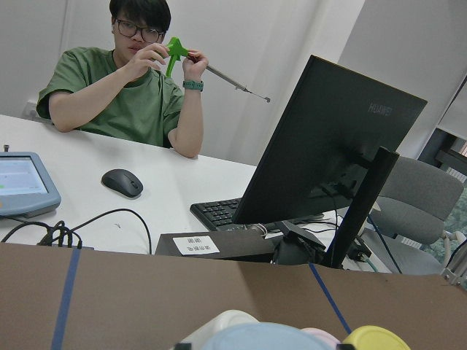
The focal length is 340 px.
The length of the mouse is what? No need to be exact. Answer in a sentence.
I make the mouse about 10 cm.
I'm wondering whether the mouse is less wide than 3.2 cm.
no
Which has the larger distance to the camera, the black monitor or the mouse? Answer in a sentence.
The mouse is farther.
